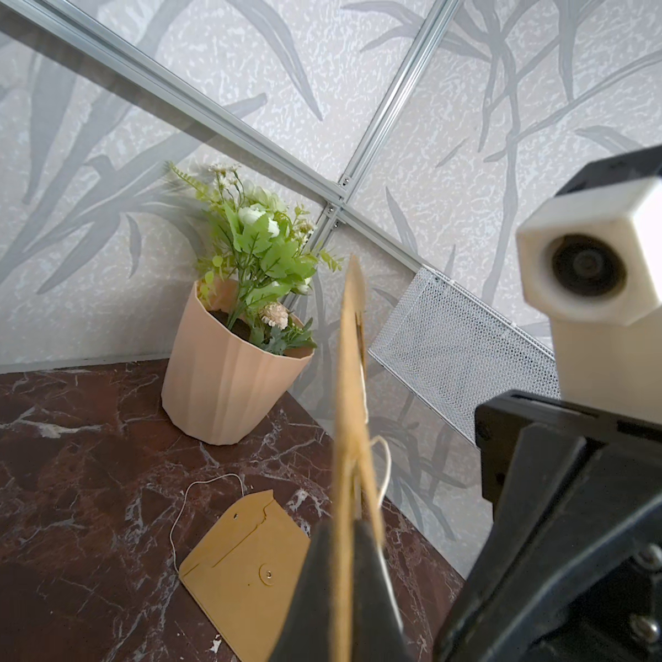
How far forward, along the gripper's axis, is the flower pot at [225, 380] from the tips of the jaws? No need to be exact.
=> 35 centimetres
can u tell if the flower pot is left or right of gripper
=> left
